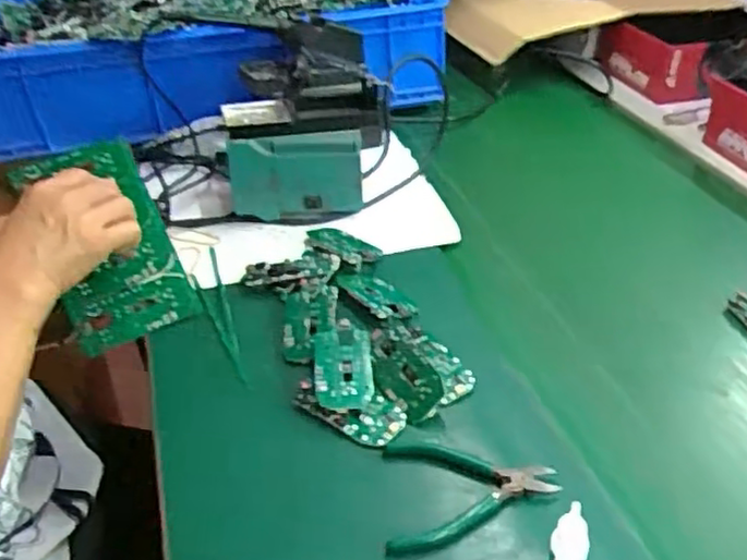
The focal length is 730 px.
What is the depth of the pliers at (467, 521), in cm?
51.3
